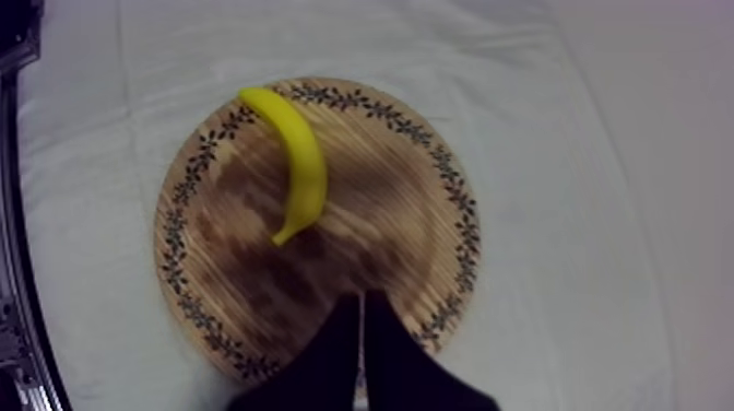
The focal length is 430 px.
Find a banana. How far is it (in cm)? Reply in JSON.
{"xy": [298, 164], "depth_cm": 36.0}
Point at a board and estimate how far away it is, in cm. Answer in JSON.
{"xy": [415, 208], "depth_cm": 40.6}
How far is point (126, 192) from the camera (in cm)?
35.1
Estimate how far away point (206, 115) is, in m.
0.381
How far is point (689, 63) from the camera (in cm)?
55.7
